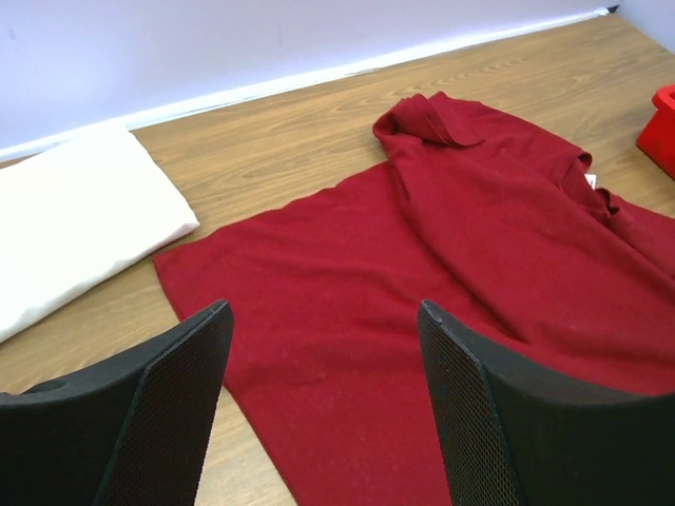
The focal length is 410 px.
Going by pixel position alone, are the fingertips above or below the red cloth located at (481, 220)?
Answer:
The fingertips appear below the red cloth located at (481, 220) in the picture.
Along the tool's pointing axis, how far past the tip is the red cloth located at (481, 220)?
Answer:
10.4 in ahead.
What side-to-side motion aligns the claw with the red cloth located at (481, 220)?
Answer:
Approximately 6.8 in right.
